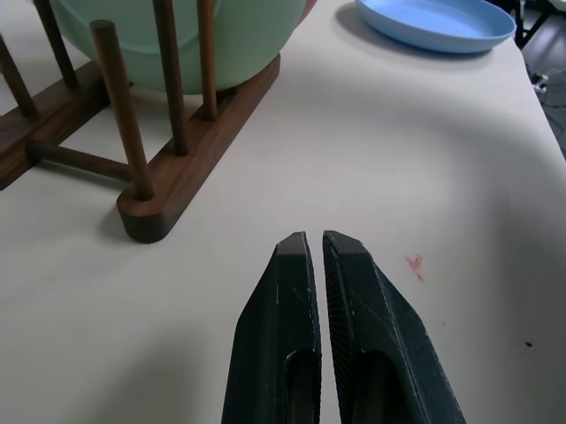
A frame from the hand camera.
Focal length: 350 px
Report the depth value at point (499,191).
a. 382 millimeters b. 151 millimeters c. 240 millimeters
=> c.
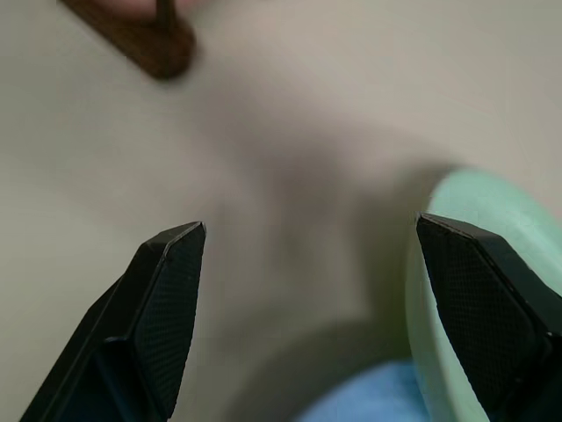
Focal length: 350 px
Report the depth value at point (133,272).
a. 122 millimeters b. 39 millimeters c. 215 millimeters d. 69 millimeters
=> d.
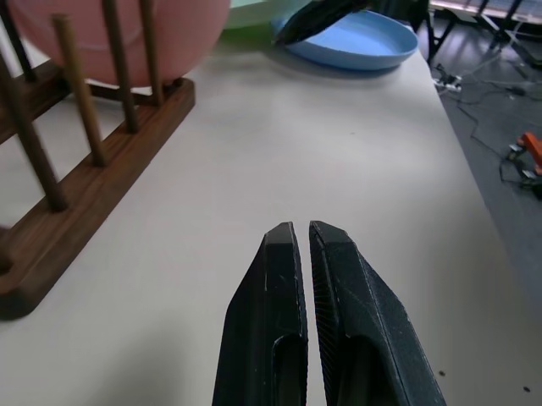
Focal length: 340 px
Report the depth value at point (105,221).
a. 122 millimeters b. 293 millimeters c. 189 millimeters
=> c.
